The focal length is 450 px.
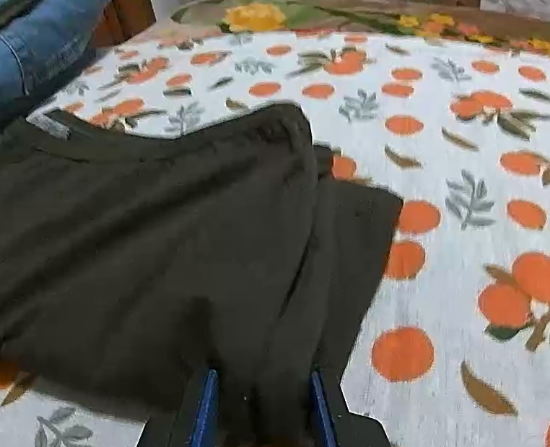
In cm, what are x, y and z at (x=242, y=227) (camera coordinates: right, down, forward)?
(-1.2, 0.1, 15.8)

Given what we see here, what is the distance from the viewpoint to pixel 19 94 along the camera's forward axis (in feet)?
1.031

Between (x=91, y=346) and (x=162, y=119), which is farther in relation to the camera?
(x=162, y=119)

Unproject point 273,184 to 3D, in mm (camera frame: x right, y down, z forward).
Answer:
(-1, -15, 173)

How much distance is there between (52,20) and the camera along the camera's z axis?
0.320 metres

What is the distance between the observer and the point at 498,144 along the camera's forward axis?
0.698ft

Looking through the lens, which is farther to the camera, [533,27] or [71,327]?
[533,27]

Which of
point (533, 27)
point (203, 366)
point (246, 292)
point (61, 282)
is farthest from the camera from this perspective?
point (533, 27)

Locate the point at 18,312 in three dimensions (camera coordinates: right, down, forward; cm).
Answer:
(-9.9, 3.2, 15.0)

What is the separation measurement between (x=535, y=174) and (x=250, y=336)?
16.3cm

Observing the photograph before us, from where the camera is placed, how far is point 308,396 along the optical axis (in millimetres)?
114

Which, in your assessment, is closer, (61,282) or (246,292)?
(246,292)

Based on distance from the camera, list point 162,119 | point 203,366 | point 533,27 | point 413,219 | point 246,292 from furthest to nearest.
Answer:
point 533,27
point 162,119
point 413,219
point 246,292
point 203,366

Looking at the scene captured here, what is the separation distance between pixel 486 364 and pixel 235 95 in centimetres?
22.2

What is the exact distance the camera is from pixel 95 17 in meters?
0.371

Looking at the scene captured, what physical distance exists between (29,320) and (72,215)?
0.047m

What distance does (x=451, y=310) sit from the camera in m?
0.148

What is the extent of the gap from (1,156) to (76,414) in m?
0.150

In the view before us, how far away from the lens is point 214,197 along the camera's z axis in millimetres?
174

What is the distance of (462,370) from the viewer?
0.130m

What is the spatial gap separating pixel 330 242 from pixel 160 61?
27.2cm

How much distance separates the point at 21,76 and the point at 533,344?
14.76 inches

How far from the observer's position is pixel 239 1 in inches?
50.44
